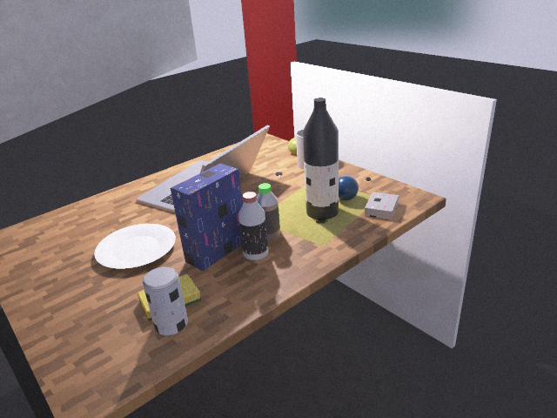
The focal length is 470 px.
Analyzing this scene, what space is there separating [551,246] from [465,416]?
1.129 metres

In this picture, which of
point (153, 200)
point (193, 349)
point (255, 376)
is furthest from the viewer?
point (255, 376)

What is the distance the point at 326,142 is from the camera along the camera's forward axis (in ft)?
3.710

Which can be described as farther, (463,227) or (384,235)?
(463,227)

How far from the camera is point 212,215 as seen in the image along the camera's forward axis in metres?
1.052

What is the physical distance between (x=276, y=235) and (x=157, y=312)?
0.397m

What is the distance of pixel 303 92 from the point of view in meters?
1.817

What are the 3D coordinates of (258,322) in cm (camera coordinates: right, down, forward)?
(-4.1, 22.7, 93.7)

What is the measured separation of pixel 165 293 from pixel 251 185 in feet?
2.096

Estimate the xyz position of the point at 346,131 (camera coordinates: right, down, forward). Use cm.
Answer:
(25.1, -28.3, 171.7)

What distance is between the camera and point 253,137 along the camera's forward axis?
52.35 inches

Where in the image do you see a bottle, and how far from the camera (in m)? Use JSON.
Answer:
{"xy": [321, 163], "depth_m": 1.157}

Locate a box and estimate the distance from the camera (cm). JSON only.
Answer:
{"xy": [209, 214], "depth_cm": 104.3}

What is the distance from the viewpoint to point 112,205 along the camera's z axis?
139.0cm

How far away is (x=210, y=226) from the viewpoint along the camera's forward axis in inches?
41.56

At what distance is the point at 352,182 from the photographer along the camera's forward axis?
1282 millimetres

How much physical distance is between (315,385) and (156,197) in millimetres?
843

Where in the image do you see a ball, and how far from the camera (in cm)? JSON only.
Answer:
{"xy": [347, 187], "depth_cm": 127.5}

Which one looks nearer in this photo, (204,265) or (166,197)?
(204,265)

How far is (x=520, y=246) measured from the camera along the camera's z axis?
2231mm
